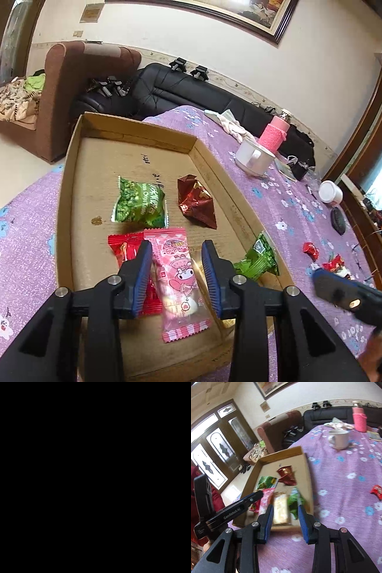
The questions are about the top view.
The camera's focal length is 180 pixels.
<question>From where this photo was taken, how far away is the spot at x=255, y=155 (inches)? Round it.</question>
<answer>13 in</answer>
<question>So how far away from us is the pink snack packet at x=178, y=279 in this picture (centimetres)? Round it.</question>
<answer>12 cm</answer>
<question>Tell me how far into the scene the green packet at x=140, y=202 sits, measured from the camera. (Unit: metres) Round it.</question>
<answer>0.15 m</answer>
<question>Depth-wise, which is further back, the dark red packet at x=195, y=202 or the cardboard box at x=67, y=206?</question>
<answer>The dark red packet</answer>
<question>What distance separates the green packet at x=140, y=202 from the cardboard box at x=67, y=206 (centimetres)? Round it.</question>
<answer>7 cm</answer>
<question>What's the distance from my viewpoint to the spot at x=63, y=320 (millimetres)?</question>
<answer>42 mm</answer>
